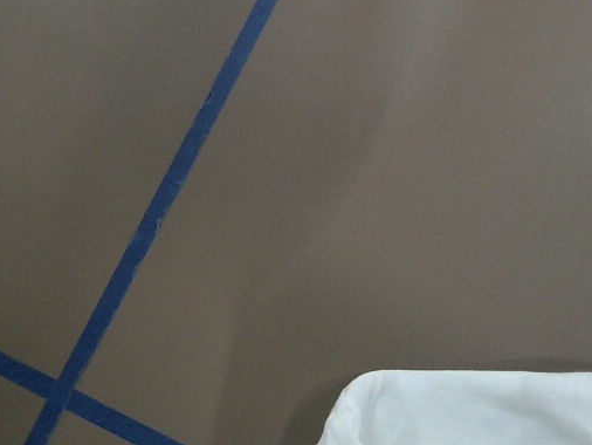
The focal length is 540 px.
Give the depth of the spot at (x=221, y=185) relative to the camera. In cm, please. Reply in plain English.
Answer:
The spot at (x=221, y=185) has a depth from the camera of 26.9 centimeters.
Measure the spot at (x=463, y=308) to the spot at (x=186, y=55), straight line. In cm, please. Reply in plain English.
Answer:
The spot at (x=186, y=55) lies at a distance from the spot at (x=463, y=308) of about 18.8 centimeters.
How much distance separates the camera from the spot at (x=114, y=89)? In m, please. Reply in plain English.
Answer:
The camera sees the spot at (x=114, y=89) at a depth of 0.279 meters.
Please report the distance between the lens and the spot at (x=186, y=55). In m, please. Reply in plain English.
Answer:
The range from the camera to the spot at (x=186, y=55) is 0.282 meters.
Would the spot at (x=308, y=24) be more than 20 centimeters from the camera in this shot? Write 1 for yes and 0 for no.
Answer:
1
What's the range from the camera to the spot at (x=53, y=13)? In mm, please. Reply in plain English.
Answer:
The spot at (x=53, y=13) lies at roughly 286 millimeters from the camera.
